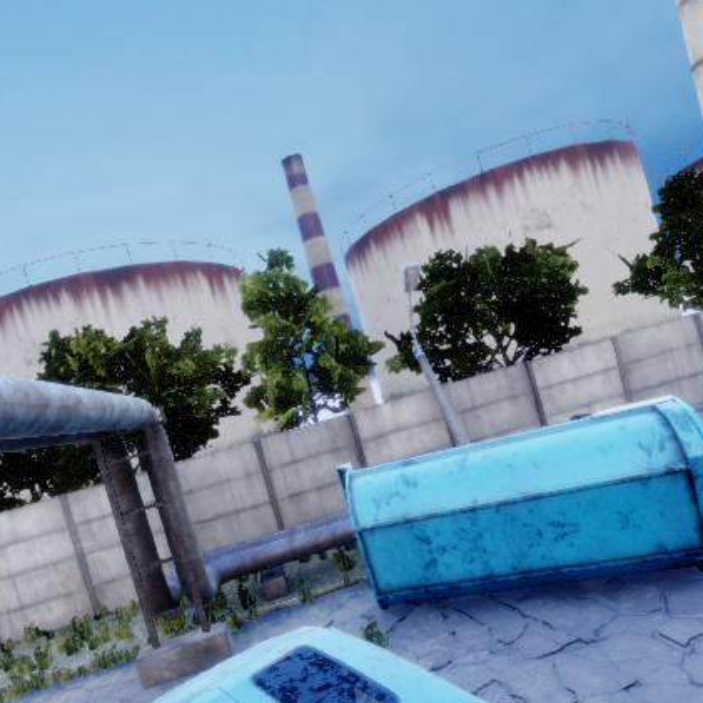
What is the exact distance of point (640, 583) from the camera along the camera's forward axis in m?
8.76

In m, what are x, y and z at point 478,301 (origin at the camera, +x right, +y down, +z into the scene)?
(5.64, -2.07, 25.57)

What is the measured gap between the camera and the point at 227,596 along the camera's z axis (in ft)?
43.2

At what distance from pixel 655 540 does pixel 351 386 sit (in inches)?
549

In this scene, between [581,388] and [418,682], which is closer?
[418,682]

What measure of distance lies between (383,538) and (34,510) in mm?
10880

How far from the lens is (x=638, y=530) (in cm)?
837

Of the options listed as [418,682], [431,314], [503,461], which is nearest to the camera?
[418,682]

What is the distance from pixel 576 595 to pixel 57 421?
8.50 m

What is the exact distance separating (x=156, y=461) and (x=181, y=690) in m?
8.23

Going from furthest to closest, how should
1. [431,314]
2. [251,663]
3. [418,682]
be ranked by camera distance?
[431,314]
[251,663]
[418,682]

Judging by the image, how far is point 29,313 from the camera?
239 ft

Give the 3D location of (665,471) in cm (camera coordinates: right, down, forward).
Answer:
(456, 183, 817)

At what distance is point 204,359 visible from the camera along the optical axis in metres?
19.3

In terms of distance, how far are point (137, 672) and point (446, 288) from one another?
57.2 ft

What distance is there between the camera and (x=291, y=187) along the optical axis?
79547mm

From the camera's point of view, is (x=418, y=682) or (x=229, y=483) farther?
(x=229, y=483)

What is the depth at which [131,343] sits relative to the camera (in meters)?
15.6

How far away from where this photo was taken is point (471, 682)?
23.1 feet

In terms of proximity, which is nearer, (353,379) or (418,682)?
(418,682)

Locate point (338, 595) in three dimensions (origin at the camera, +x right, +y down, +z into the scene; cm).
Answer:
(-31, 555, 1149)

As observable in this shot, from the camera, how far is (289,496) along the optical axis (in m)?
15.4

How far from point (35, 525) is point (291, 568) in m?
7.47
